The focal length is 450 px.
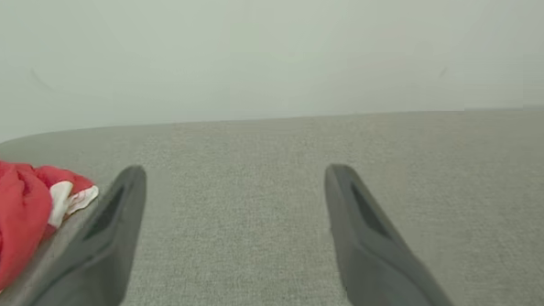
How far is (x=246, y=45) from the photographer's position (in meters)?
0.627

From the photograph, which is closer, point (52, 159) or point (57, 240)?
point (57, 240)

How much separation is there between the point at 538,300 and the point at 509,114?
263 millimetres

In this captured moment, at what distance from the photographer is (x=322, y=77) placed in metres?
0.649

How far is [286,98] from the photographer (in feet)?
2.166

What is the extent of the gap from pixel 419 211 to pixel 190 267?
0.159 meters

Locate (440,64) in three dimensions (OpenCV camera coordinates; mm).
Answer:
(234, -122, 648)

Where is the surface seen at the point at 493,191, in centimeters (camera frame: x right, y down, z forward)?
(15.8, 2.7, 33.3)

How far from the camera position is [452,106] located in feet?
2.204

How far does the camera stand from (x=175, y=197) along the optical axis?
342 mm

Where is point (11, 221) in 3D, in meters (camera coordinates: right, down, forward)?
(-0.165, 0.043, 0.270)

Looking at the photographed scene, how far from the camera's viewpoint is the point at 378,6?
2.008 ft

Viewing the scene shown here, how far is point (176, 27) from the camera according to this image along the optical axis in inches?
24.11

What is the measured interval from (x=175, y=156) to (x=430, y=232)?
22.5 cm

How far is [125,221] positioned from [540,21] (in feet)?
2.266

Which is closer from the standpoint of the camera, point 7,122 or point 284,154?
point 284,154

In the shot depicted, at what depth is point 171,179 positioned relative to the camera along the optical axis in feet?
1.203

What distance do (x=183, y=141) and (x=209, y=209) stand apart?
5.19 inches

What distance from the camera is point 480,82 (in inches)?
25.96

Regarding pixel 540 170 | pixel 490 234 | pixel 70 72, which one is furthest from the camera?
pixel 70 72

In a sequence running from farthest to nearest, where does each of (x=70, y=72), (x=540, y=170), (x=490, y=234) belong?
(x=70, y=72) > (x=540, y=170) > (x=490, y=234)

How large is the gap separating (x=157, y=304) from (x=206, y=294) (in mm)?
29

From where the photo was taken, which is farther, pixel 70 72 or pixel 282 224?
pixel 70 72
